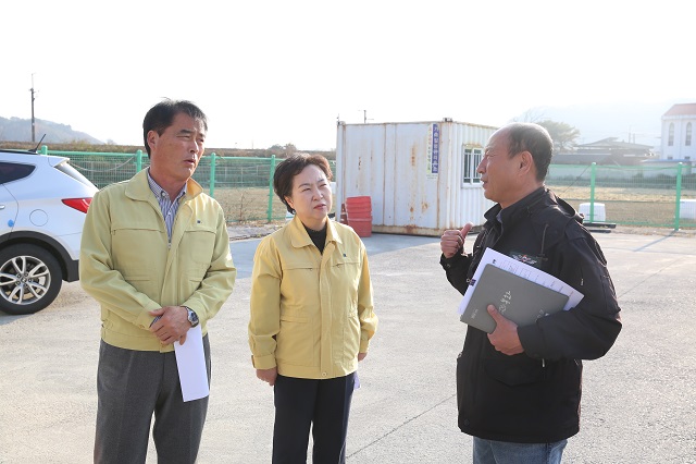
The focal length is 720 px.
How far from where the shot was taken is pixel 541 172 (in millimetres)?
2742

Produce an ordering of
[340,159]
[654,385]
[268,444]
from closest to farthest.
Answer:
[268,444]
[654,385]
[340,159]

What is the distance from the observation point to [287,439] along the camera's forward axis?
3271 mm

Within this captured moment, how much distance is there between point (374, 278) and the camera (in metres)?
10.8

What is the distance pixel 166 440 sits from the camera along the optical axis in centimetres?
314

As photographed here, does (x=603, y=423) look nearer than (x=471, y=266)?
No

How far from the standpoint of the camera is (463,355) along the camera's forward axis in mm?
2826

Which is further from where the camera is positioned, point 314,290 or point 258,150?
point 258,150

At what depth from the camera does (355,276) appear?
3.46 metres

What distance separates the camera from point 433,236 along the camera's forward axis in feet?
54.6

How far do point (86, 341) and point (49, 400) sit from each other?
1690mm

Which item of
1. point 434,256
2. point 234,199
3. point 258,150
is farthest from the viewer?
point 258,150

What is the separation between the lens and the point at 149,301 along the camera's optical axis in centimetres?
299

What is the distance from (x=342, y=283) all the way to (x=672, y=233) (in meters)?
17.8

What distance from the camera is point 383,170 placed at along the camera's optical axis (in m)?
17.1

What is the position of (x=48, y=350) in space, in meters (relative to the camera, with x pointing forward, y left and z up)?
(6.50, 2.70, -1.06)

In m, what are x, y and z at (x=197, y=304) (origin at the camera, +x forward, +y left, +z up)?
(3.09, 0.65, -0.31)

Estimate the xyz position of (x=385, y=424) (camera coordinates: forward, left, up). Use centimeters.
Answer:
(482, -25, -128)

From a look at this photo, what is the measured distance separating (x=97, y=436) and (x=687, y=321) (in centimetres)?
697

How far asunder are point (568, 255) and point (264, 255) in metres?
1.44

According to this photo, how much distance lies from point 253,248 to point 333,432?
10653 millimetres

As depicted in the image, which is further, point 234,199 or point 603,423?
point 234,199

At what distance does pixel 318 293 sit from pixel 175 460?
96 centimetres
